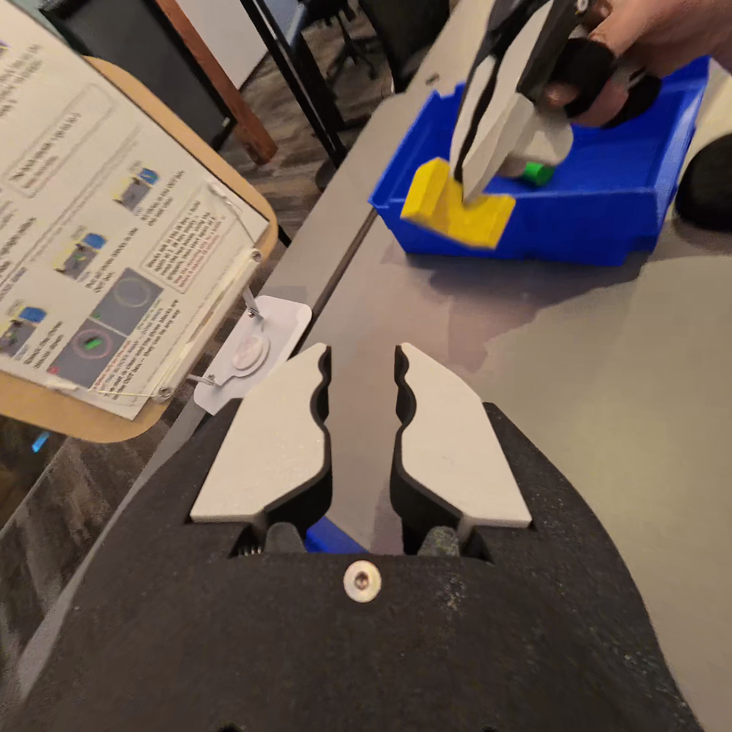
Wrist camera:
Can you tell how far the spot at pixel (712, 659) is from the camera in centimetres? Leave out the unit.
19.3
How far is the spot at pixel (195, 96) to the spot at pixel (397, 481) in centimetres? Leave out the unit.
103.3
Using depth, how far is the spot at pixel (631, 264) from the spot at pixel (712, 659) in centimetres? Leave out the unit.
32.1
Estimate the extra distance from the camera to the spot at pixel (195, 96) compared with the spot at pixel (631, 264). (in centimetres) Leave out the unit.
41.9
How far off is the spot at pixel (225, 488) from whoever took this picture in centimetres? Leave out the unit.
6.8
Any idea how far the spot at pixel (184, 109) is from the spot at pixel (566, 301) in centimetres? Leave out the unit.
91.4
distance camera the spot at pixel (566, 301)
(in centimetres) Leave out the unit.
33.0
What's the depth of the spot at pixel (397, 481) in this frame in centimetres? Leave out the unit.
7.3
